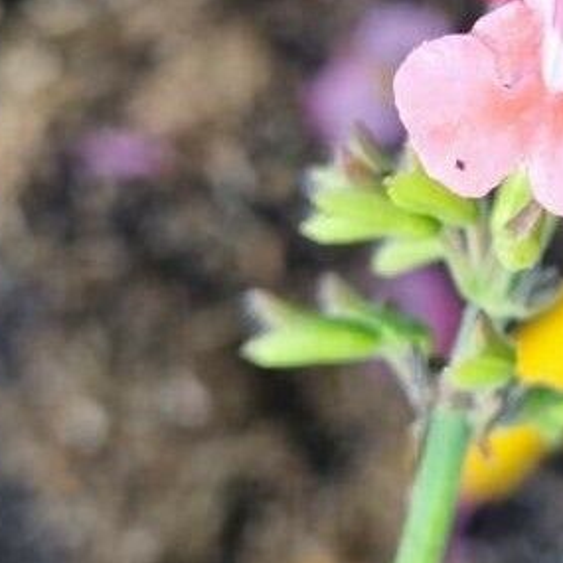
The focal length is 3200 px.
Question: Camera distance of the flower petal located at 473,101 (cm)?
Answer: 21.7

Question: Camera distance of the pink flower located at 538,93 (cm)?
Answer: 22.1

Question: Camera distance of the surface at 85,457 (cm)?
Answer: 41.5

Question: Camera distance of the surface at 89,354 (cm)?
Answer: 41.7

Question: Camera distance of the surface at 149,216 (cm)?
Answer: 42.5

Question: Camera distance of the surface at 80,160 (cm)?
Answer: 42.4

